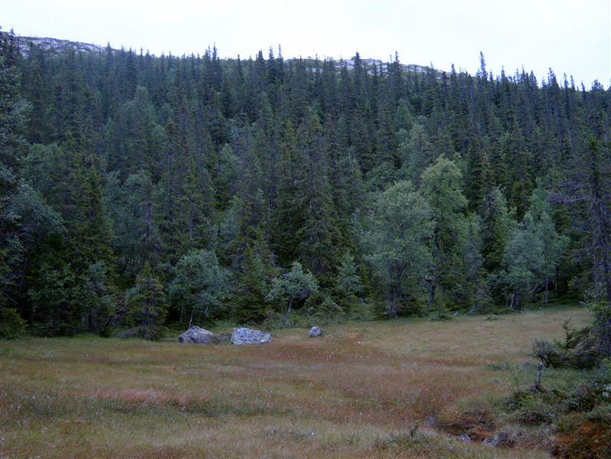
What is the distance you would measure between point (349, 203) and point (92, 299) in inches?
1813

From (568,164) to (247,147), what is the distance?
5363cm

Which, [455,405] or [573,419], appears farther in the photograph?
[455,405]

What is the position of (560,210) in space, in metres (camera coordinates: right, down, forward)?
(37.35, -2.74, 62.34)

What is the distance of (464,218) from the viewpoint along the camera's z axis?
64375 mm

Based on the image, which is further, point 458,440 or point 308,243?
point 308,243

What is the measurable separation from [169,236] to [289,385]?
3871 centimetres

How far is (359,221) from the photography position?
6931cm

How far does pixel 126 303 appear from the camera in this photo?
134ft

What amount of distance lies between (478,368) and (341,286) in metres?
28.8

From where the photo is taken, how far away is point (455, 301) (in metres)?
52.2

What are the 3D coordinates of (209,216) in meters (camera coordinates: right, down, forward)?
(-15.39, -2.02, 68.25)

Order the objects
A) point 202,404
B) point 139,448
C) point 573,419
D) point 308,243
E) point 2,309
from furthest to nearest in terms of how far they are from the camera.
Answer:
point 308,243 → point 2,309 → point 202,404 → point 573,419 → point 139,448

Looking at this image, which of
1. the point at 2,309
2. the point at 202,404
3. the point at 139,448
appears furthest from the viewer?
the point at 2,309

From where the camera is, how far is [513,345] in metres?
31.4

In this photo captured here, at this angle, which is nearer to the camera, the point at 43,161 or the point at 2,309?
the point at 2,309

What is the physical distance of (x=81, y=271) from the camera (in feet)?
128

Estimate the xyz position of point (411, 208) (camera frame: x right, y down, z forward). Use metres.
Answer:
(12.24, -2.43, 49.19)

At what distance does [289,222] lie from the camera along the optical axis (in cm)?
6544

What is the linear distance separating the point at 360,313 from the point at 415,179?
35852mm

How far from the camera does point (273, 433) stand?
12.4 m

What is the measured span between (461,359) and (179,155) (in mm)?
53535

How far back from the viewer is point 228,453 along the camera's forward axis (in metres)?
9.89
